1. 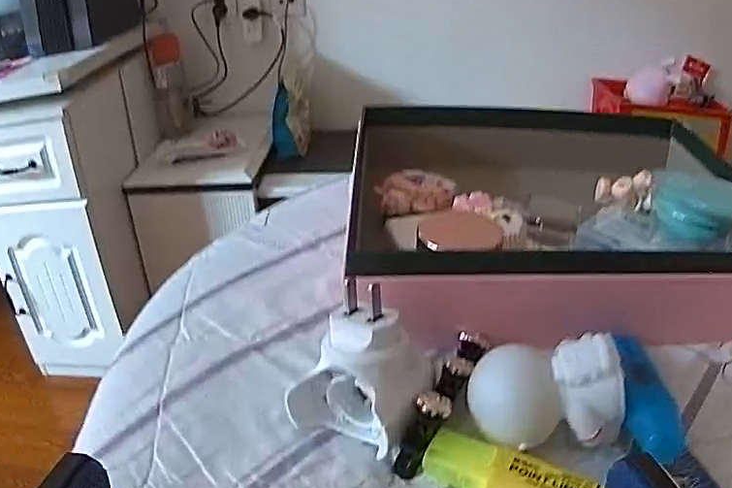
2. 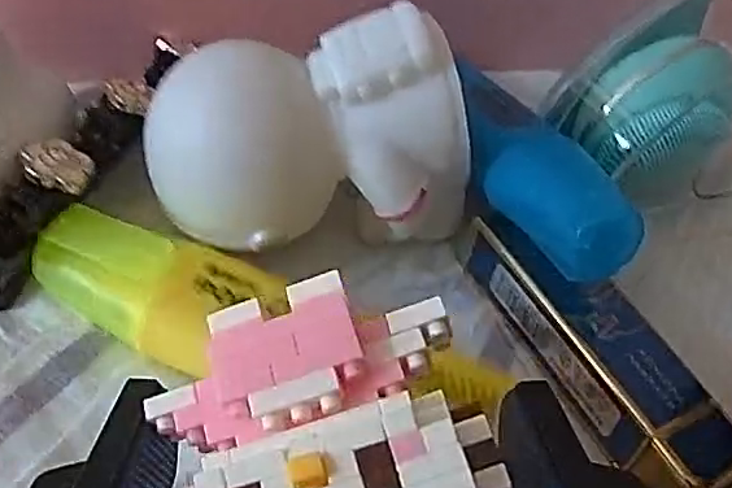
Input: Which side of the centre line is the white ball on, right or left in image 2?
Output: left
